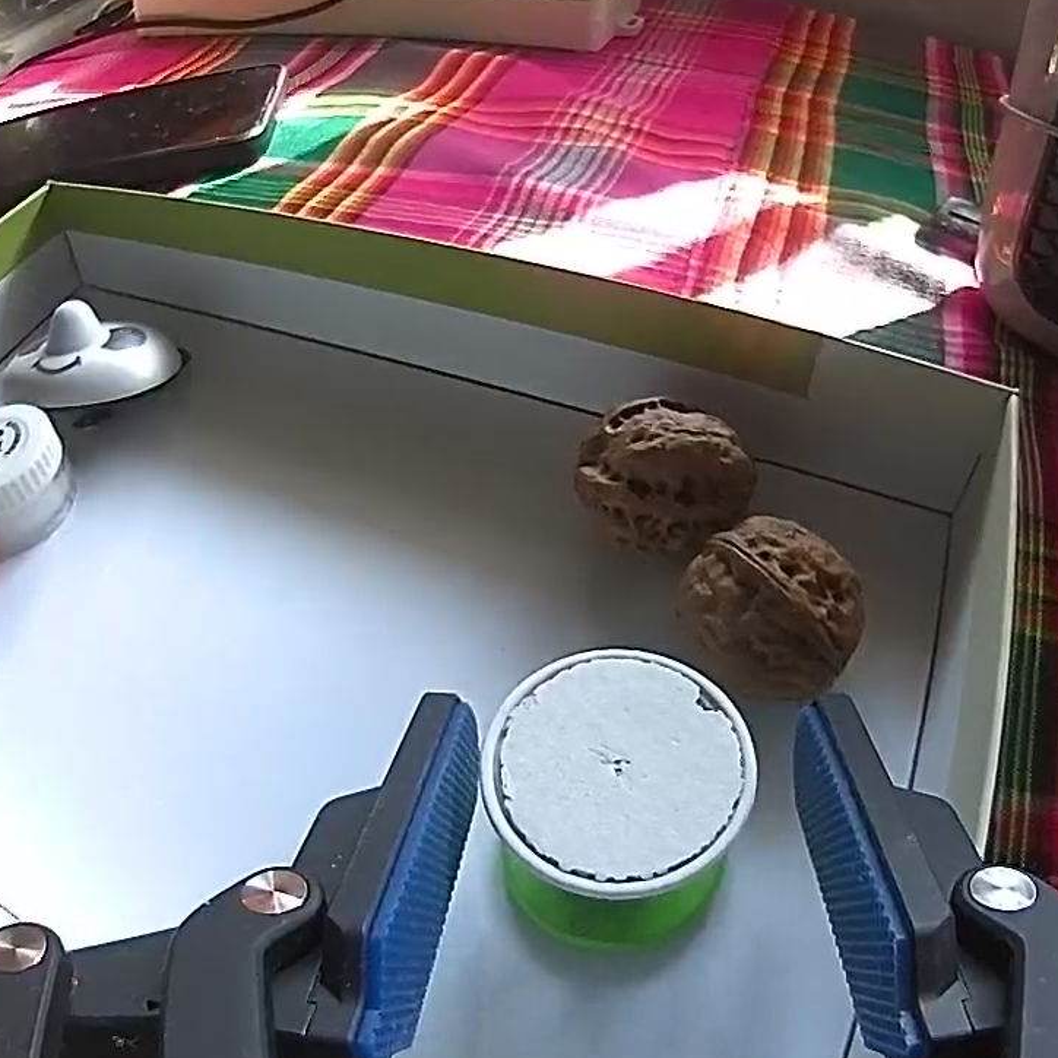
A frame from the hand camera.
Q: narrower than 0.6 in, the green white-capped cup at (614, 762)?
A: no
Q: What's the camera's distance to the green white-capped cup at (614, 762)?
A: about 4.2 in
